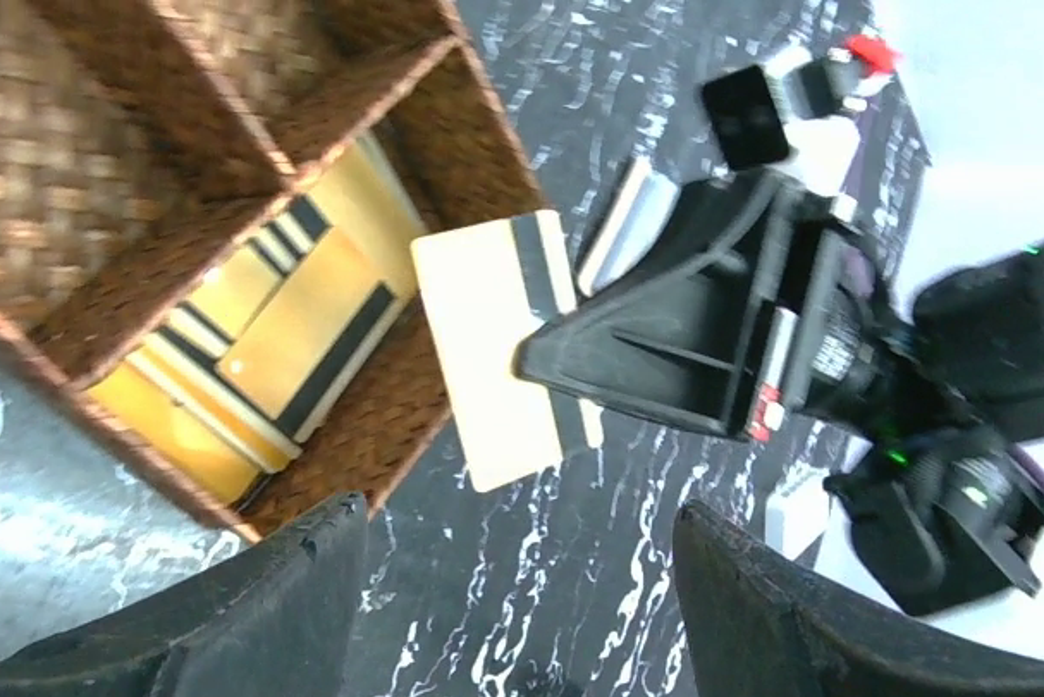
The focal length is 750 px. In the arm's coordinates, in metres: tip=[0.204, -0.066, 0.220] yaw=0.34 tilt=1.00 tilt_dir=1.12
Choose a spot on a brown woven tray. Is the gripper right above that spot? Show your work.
Brown woven tray: pixel (62, 141)
Where the gripper would land: (138, 383)
Offset right in the picture ~ -0.011 m
Offset up in the picture ~ 0.085 m
Picture right, in the arm's axes = (cos(yaw), sin(yaw)) = (cos(0.34), sin(0.34)) = (0.943, 0.333)
Picture up, in the arm's axes = (-sin(yaw), cos(yaw)) = (-0.333, 0.943)
Move = offset right * picture right + offset up * picture up = -0.011 * (0.943, 0.333) + 0.085 * (-0.333, 0.943) = (-0.039, 0.076) m
Goal = tip + move = (0.204, -0.066) + (-0.039, 0.076) = (0.165, 0.010) m
Length of the move = sqrt((-0.039)**2 + 0.076**2) = 0.085 m
Lined up (within 0.02 m)? 0.085 >= 0.02, so no
